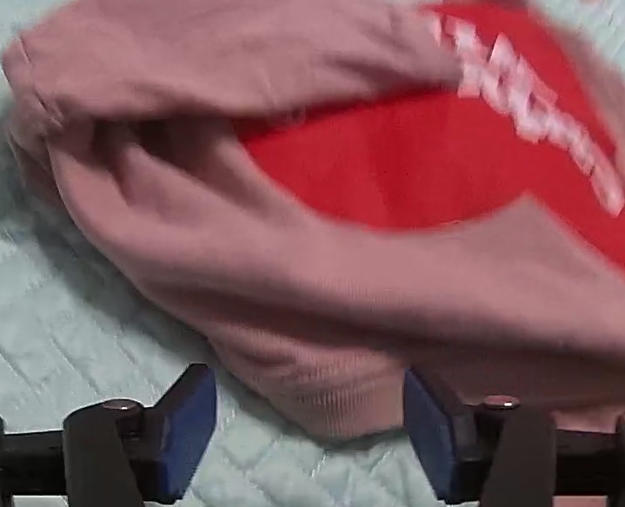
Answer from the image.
The 3D distance between the spot at pixel 112,315 and the spot at pixel 266,95 comes to 9.1 centimetres.
Looking through the camera, the spot at pixel 52,150 is about 19.5 centimetres away.
Depth-wise, of the spot at pixel 112,315 and the spot at pixel 298,131, the nearer is the spot at pixel 112,315.
The camera's distance to the spot at pixel 266,95 comes out to 22.1 centimetres.
Seen from the camera, the spot at pixel 182,86 lies at a depth of 20.4 centimetres.
The distance between the lens and the spot at pixel 99,235 is 19.3 centimetres.
In this image, the depth of the spot at pixel 41,279 is roughly 19.6 centimetres.
